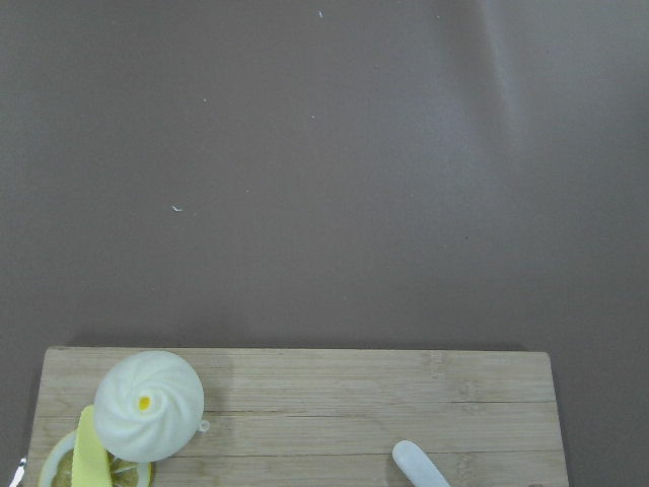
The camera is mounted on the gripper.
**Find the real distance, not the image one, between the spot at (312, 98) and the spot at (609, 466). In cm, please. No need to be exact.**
The distance is about 34 centimetres.

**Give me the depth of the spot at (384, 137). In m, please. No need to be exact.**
Estimated at 0.38 metres.

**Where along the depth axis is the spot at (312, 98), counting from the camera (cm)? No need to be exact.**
Estimated at 38 centimetres.

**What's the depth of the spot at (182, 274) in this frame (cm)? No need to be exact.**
32 centimetres.

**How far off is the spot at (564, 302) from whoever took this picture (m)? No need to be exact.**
Depth: 0.35 metres.

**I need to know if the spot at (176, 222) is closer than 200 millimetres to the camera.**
No.

